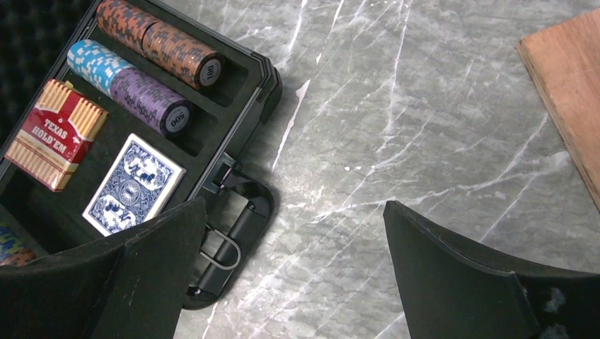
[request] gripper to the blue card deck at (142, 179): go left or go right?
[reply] left
